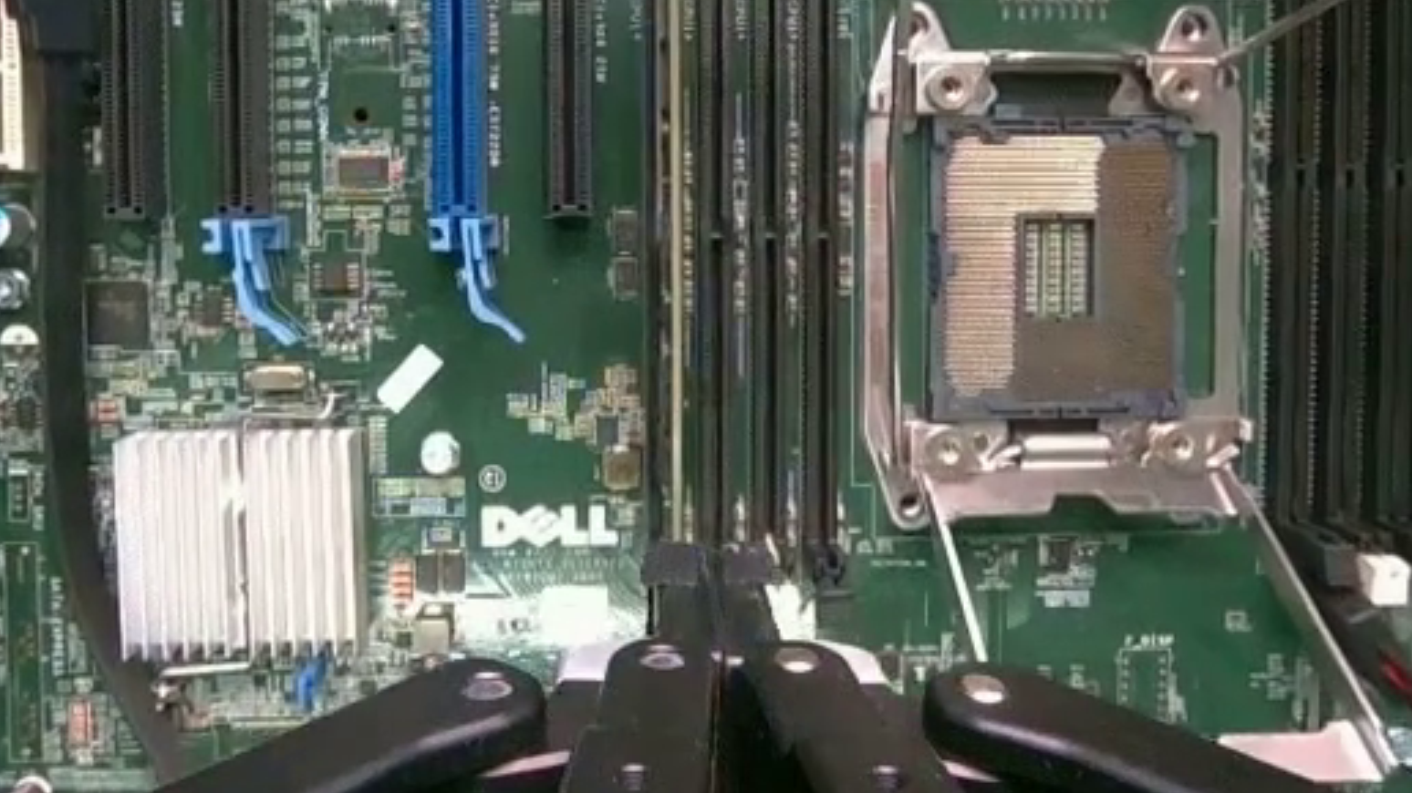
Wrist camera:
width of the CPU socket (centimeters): 7.7
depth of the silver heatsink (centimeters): 20.1
